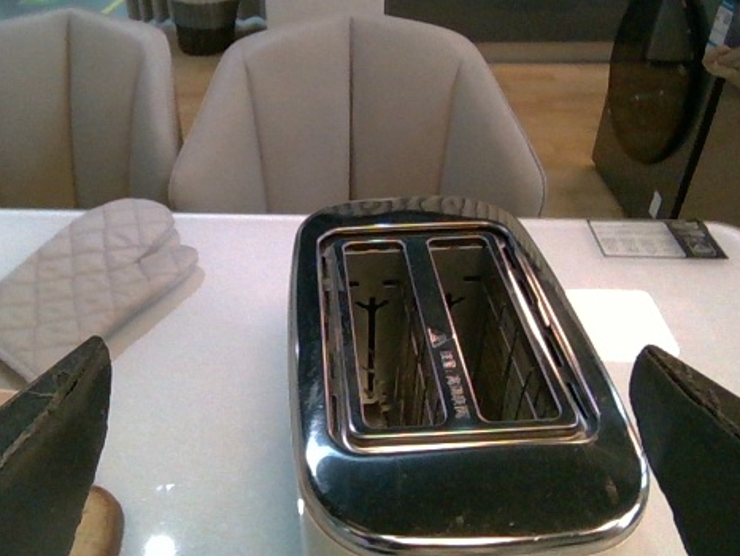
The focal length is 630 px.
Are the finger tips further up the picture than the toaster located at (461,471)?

Yes

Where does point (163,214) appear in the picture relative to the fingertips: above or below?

Above

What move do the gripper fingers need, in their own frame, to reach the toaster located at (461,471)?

Right: 52 mm; down: 152 mm; forward: 100 mm

